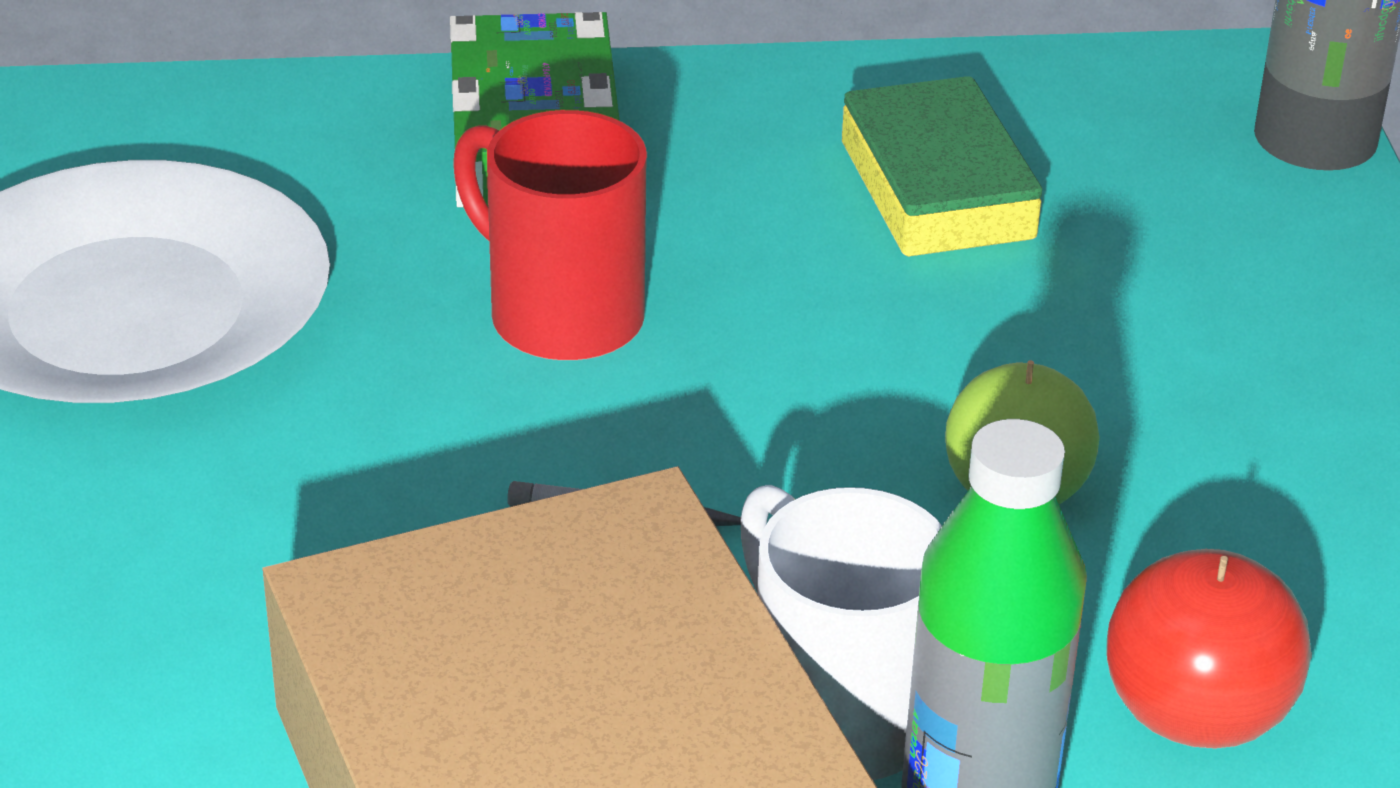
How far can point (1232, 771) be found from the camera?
3.499 feet

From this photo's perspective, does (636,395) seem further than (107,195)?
No

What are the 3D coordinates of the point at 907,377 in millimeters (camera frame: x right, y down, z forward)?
(90, -7, 1249)

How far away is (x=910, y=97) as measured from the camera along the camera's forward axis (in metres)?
1.373

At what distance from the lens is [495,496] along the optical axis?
1.181 metres

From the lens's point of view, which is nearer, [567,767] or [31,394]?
[567,767]

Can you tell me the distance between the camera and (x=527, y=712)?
38.65 inches

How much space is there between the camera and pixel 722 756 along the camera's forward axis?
3.173 ft

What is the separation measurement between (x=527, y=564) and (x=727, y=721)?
10.7 cm

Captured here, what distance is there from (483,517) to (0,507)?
0.232 meters

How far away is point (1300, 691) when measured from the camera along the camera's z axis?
41.53 inches

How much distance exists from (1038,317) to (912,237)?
7.1 centimetres

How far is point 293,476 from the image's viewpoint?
1188mm

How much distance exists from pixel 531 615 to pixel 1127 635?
21.8cm

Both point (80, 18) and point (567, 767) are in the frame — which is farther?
point (80, 18)

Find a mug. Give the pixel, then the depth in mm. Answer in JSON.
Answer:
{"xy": [845, 572], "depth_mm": 1083}

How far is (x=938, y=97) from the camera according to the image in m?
1.373

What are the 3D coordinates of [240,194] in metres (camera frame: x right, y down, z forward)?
(-0.211, -0.092, 1.319)
